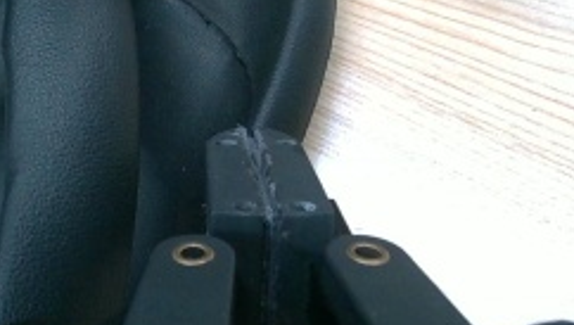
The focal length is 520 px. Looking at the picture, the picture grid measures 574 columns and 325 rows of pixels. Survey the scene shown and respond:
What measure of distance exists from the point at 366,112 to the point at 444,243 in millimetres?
38

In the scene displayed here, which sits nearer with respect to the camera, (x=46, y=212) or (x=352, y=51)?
(x=46, y=212)

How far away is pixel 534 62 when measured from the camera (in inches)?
5.60

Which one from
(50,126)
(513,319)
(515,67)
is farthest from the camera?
(515,67)

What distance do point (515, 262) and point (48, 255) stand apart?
0.102 meters

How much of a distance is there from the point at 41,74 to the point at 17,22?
0.49 inches

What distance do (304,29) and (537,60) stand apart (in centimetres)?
6.4

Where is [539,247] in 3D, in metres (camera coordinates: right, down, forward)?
(0.056, 0.019, 0.126)

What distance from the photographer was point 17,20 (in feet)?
0.293

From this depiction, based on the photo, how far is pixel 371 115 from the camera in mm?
142

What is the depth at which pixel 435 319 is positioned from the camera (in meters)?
0.063

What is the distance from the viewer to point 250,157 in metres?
0.095

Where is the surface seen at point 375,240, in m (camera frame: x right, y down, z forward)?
(0.013, 0.011, 0.079)

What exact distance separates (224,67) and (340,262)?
0.236ft

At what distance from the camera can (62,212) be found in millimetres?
74

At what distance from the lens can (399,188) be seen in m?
0.134

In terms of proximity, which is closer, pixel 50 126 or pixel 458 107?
pixel 50 126

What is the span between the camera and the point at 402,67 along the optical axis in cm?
14.6

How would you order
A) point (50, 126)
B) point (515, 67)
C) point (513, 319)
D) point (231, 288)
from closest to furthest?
point (231, 288)
point (50, 126)
point (513, 319)
point (515, 67)

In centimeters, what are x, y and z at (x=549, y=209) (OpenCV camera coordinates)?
(5.9, 1.1, 12.9)

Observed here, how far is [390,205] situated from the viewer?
0.133 metres

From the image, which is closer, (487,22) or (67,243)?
(67,243)

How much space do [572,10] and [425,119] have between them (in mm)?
49
